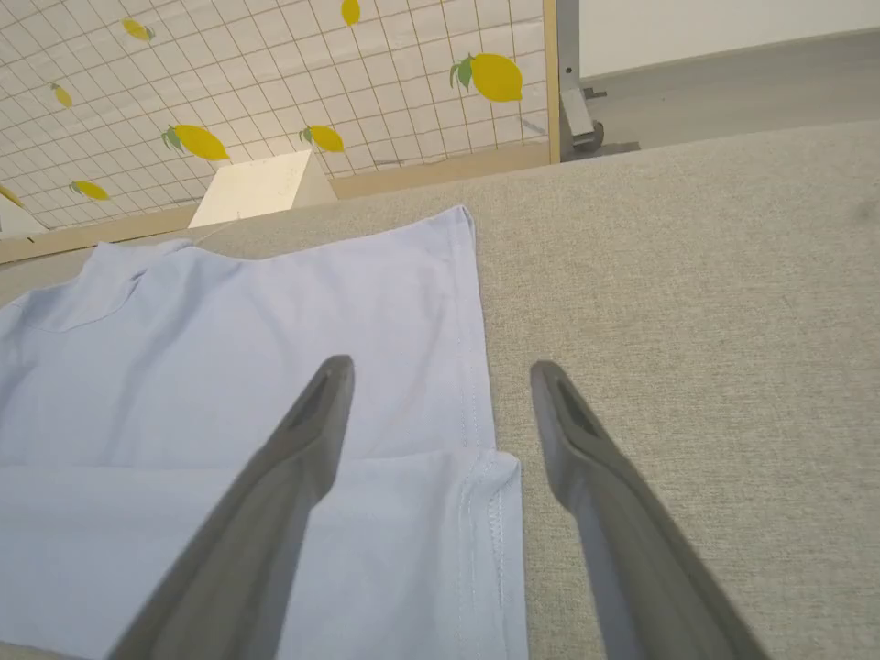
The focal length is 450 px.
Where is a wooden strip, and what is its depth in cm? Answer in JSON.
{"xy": [479, 159], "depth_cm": 81.5}
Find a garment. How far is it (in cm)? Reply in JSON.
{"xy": [18, 525], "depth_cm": 26.8}
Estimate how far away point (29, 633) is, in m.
0.230
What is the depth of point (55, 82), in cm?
75.0
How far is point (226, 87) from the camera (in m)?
0.743
